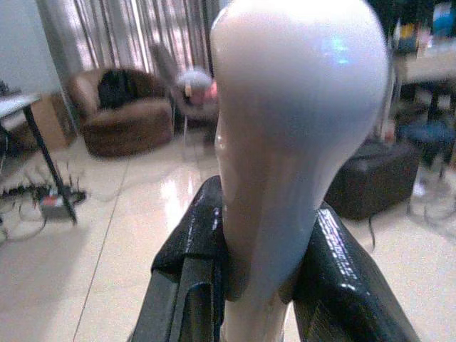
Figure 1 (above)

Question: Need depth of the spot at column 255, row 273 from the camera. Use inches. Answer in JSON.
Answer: {"estimate_in": 2.6}

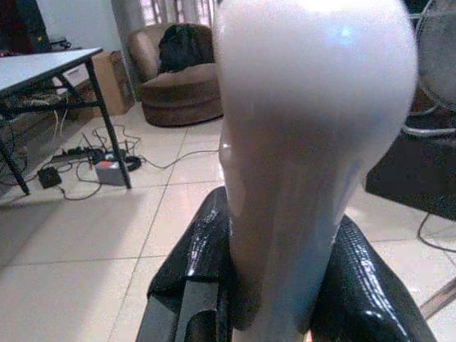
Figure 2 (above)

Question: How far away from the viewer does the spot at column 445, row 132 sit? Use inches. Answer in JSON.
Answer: {"estimate_in": 43.1}

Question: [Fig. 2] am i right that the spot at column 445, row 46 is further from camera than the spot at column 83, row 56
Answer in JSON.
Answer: {"estimate": false}

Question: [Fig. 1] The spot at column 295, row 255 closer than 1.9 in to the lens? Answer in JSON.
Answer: {"estimate": false}

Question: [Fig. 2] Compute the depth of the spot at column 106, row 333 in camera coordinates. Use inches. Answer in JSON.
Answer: {"estimate_in": 36.4}

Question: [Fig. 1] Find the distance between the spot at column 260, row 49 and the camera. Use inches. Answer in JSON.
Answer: {"estimate_in": 2.3}

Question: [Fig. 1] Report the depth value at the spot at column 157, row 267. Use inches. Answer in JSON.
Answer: {"estimate_in": 2.6}

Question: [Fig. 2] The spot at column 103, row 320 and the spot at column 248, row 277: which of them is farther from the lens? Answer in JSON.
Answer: {"estimate": "spot at column 103, row 320"}

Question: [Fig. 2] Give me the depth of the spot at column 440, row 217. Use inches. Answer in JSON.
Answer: {"estimate_in": 45.9}

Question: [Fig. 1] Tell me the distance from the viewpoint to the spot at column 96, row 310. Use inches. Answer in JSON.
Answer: {"estimate_in": 39.6}

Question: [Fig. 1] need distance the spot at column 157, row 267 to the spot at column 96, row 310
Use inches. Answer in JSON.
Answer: {"estimate_in": 44.8}

